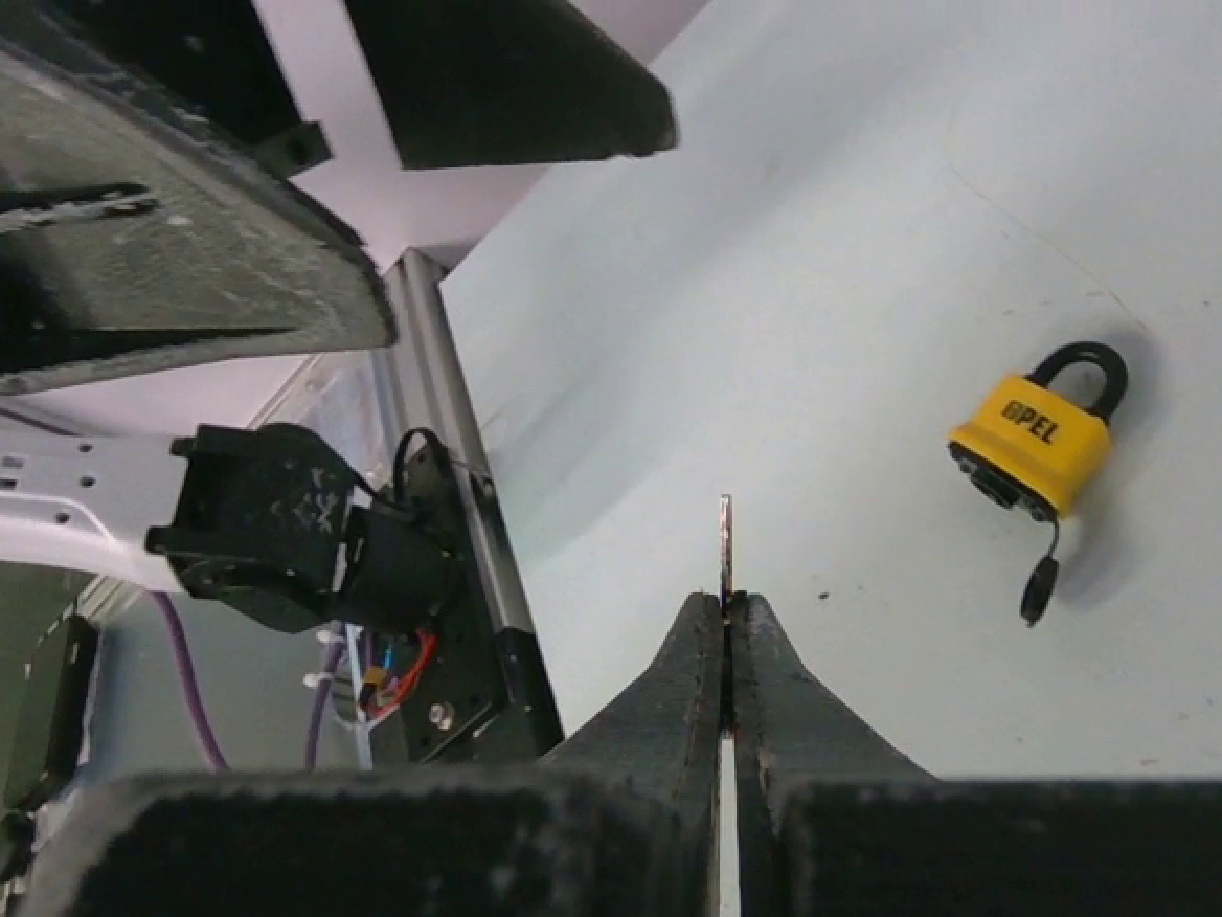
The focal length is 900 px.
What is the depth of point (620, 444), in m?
0.481
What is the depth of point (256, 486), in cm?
42.0
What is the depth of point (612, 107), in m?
0.188
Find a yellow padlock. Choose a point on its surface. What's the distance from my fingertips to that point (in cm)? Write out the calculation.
Where the fingertips would meet: pixel (730, 610), depth ≈ 14.9 cm
Yellow padlock: pixel (1030, 444), depth ≈ 31.4 cm
Forward = object depth - fingertip depth = 31.4 - 14.9 = 16.5 cm
Right of the fingertips ≈ 10.4 cm
Down from the fingertips ≈ -3.9 cm
Straight-line distance = sqrt(forward^2 + right^2 + down^2) = sqrt(16.5^2 + 10.4^2 + (-3.9)^2) = 19.9 cm
